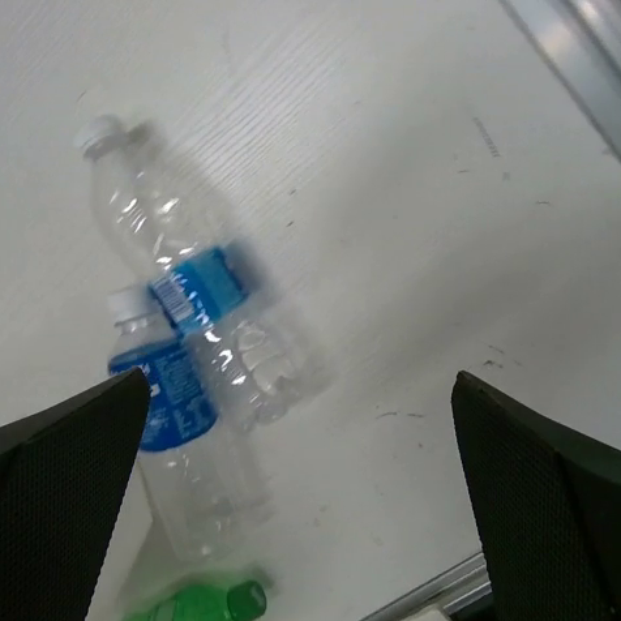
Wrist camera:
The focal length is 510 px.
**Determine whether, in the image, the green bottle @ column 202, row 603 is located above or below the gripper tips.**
below

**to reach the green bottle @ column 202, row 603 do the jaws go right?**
no

